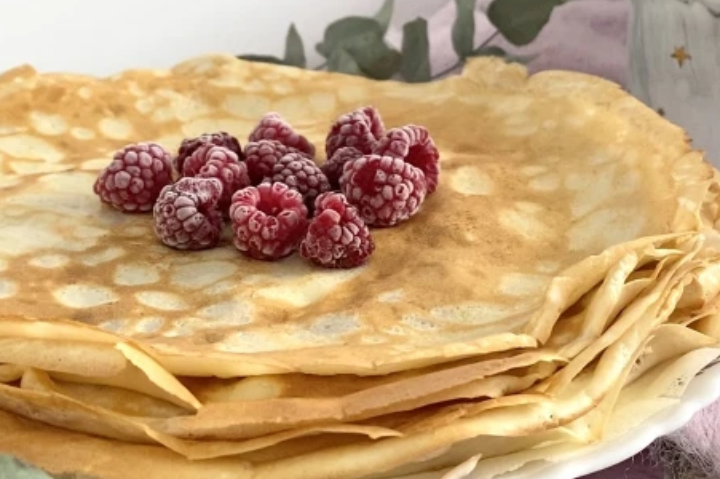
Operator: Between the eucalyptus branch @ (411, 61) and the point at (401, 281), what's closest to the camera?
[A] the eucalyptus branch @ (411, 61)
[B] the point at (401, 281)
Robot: [B] the point at (401, 281)
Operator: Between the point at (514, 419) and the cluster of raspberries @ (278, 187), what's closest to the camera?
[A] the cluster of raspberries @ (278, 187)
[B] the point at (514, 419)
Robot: [B] the point at (514, 419)
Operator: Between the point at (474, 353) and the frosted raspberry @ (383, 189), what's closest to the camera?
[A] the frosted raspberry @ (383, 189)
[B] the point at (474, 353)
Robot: [B] the point at (474, 353)
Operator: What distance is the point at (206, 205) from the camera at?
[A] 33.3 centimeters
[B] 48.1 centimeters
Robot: [B] 48.1 centimeters
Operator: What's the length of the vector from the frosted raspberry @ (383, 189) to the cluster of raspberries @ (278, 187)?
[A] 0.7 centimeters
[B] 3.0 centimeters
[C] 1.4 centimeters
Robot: [B] 3.0 centimeters
